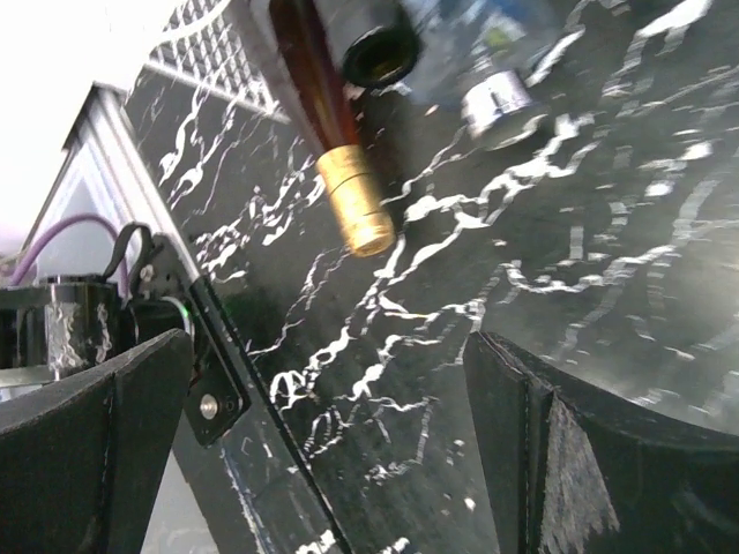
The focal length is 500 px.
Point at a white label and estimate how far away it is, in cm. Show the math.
Location: (495, 98)
Endpoints: (465, 118), (521, 83)
Apparent size = √((521 − 465)² + (118 − 83)²) = 66 px
Physical size ≈ 2.9 cm
Depth = focal length × physical size ÷ apparent size = 500 × 2.9 ÷ 66 = 22.0 cm
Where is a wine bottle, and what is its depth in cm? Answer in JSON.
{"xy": [277, 28], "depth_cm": 31.7}
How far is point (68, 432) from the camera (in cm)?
8.3
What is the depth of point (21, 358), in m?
0.323
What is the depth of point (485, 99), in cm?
23.4
